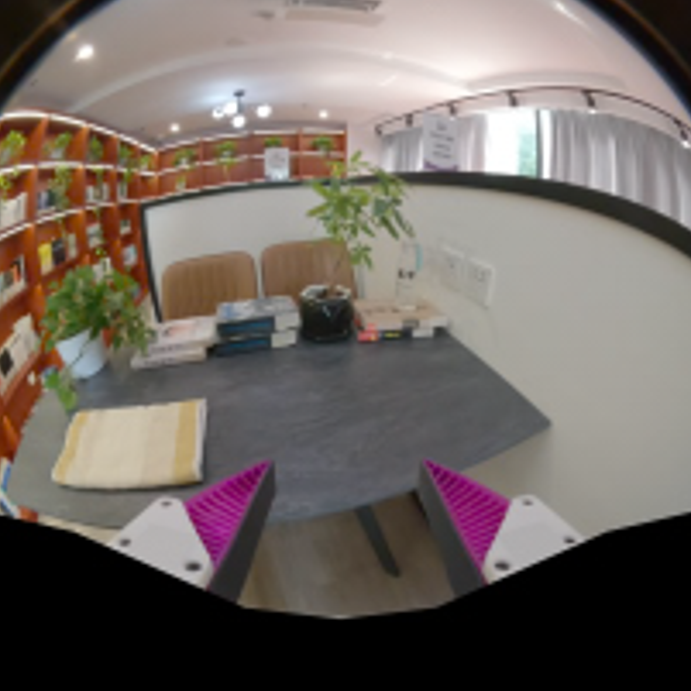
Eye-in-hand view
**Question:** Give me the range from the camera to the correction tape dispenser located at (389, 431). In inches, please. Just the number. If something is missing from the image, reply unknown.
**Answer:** unknown

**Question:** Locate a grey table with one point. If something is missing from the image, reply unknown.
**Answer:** (352, 410)

